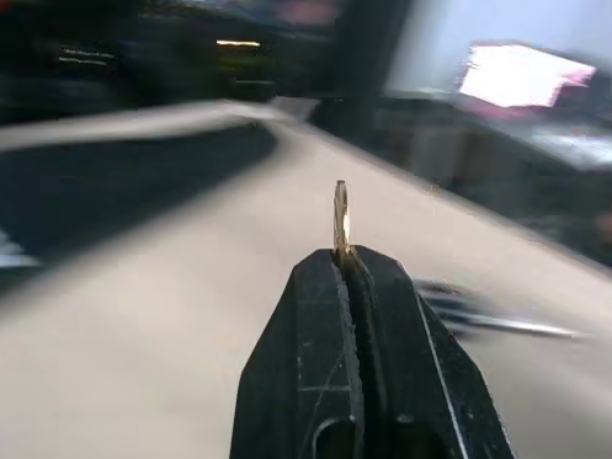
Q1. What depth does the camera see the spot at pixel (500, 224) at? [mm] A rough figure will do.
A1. around 732 millimetres

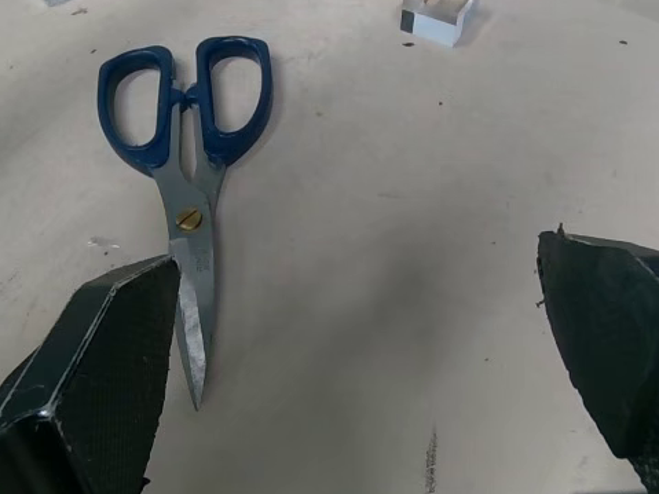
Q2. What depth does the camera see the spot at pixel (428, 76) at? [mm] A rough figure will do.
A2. around 253 millimetres

